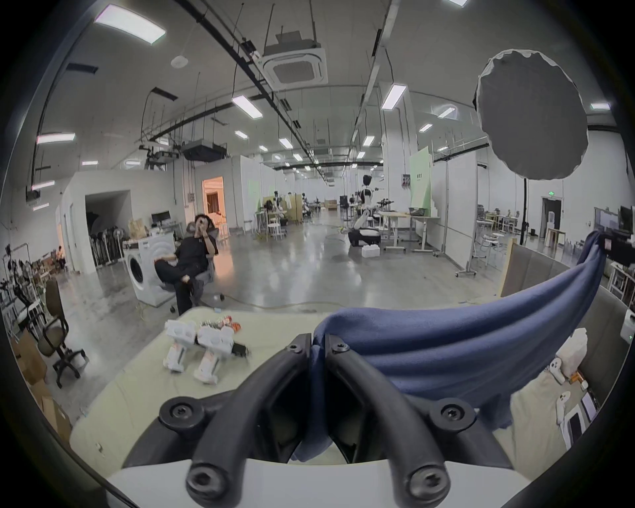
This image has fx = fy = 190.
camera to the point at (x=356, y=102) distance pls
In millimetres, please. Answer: 4713
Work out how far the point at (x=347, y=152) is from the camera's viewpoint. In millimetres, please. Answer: 6718
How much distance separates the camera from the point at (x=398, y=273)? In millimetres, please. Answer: 2540
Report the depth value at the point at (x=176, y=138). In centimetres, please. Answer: 456.1
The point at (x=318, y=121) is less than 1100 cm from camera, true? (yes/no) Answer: yes
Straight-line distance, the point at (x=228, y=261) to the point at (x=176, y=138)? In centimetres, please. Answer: 547.6
